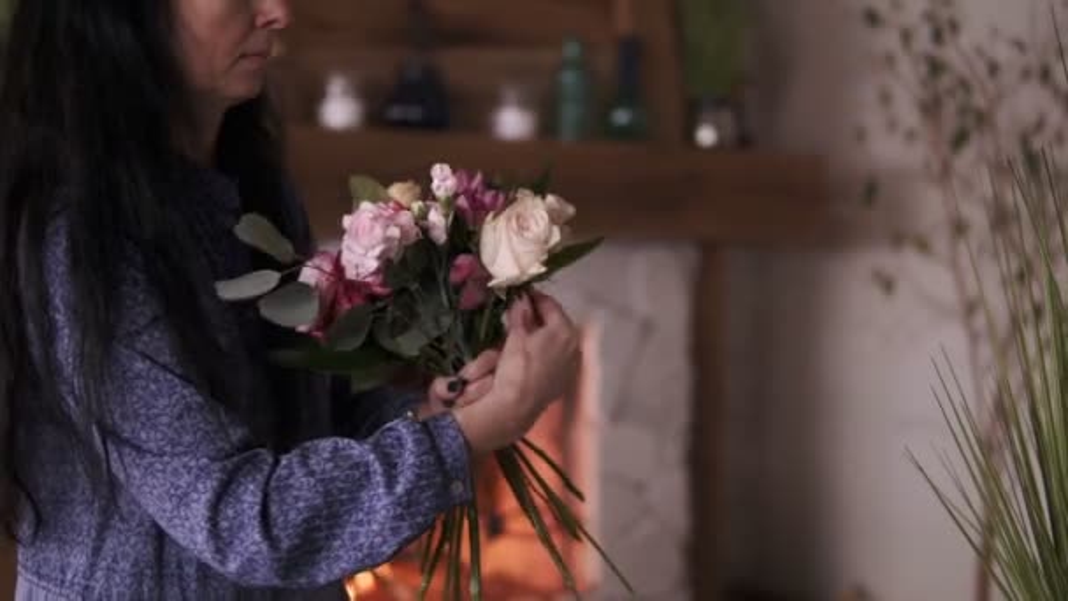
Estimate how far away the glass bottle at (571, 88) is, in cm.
287.9
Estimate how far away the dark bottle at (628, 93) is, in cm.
293.6
